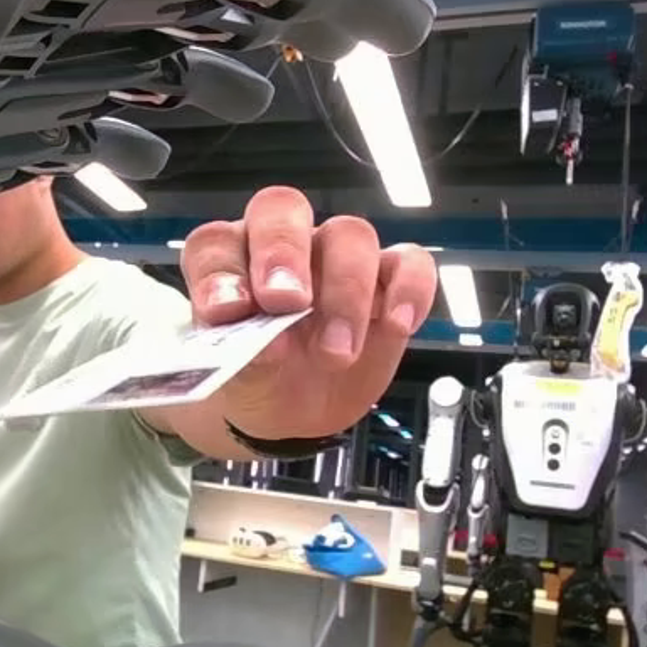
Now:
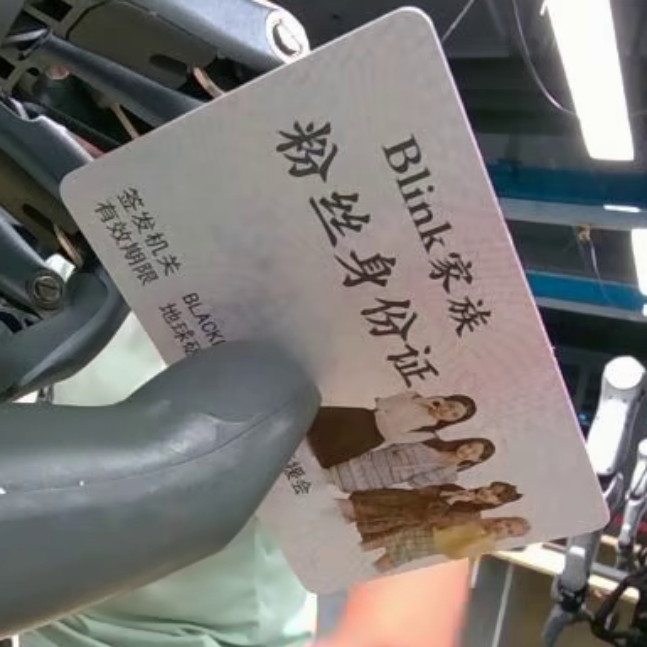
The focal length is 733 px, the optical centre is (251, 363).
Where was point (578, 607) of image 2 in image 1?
[437, 614]
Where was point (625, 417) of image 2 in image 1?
[453, 431]
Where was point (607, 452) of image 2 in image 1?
[441, 466]
